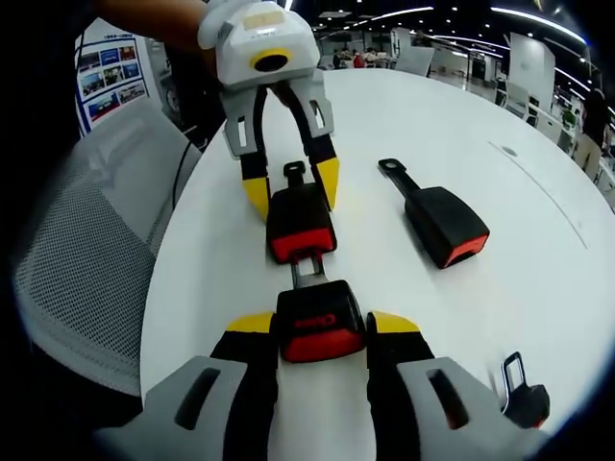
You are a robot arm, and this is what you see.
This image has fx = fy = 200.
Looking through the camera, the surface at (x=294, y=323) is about ten centimetres away.
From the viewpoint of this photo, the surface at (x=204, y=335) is twelve centimetres away.
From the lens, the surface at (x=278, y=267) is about sixteen centimetres away.
